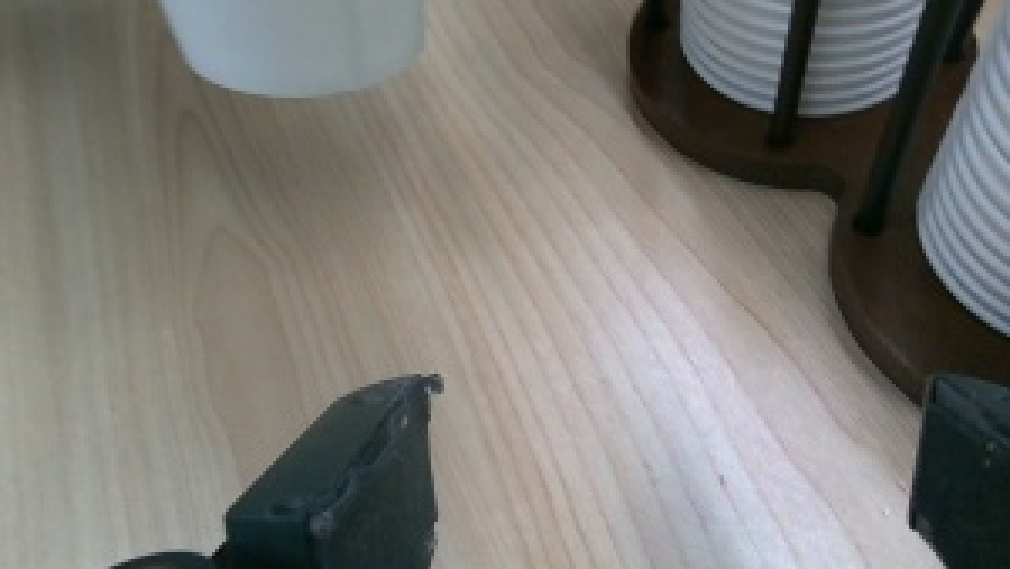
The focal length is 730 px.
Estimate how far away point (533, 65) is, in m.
0.248
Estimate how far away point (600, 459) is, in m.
0.175
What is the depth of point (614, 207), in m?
0.214
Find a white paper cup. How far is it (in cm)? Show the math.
Pixel: (281, 38)
Edges: (176, 38), (422, 38)
Size in the image = 422 - 176 = 246 px
Real size ≈ 5.0 cm
Depth = focal length × real size / size in the image = 730 × 5.0 / 246 = 14.8 cm
